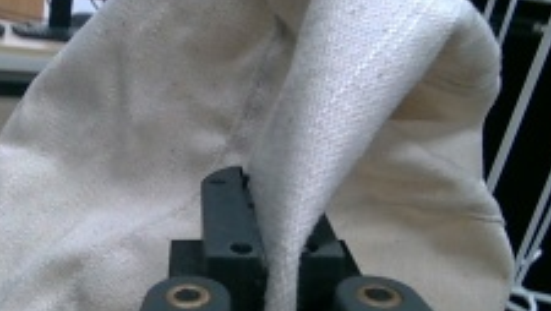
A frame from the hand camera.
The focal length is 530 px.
Which one's further back, pixel [131, 40] or pixel [326, 20]? -> Pixel [131, 40].
Which is the more faraway one, pixel [363, 209] or pixel [216, 184]? -> Pixel [363, 209].
Checking: how far is pixel [194, 177] from my camera right now? -> 161 mm.
Checking: how far is pixel [121, 104] from my camera right now? -> 163 mm.
Is pixel [206, 6] more than 90 mm from where the picture was taken? -> Yes.
